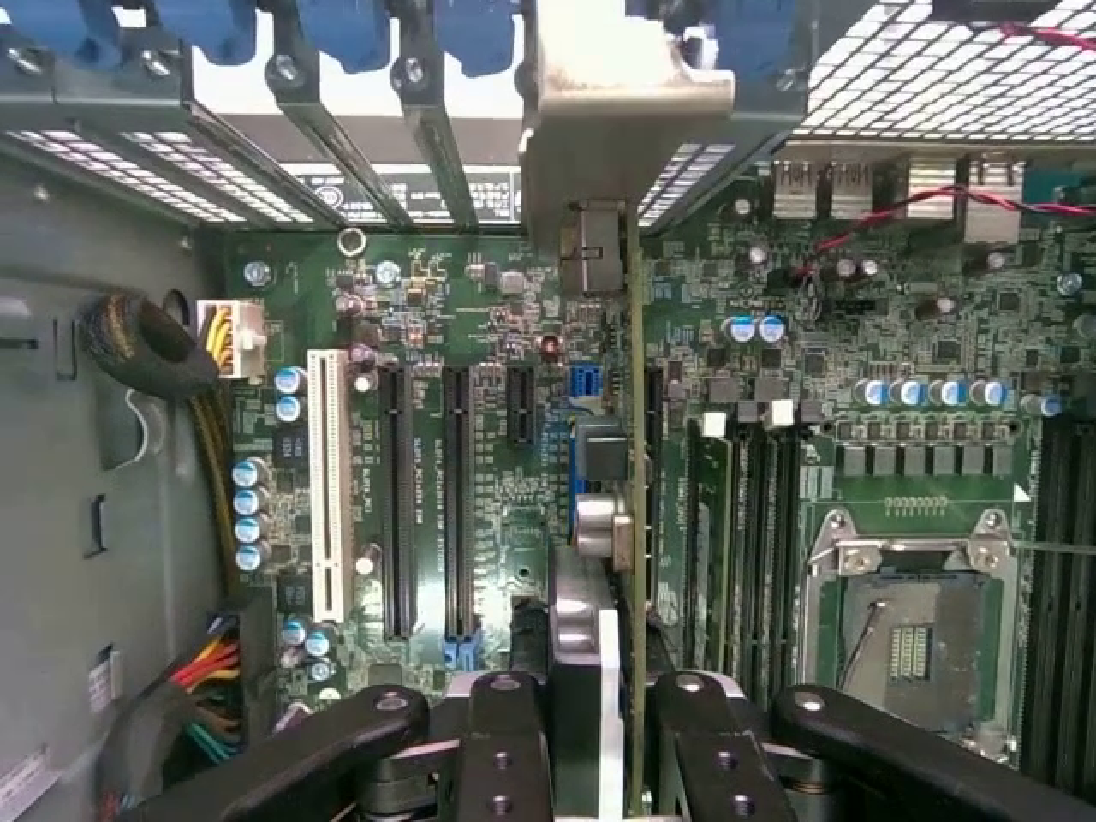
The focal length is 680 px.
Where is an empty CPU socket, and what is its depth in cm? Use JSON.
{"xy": [908, 634], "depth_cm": 23.3}
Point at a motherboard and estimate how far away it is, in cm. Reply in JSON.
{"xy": [497, 497], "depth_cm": 22.3}
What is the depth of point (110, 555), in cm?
16.8
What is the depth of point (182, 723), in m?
0.18
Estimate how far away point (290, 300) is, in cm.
21.5
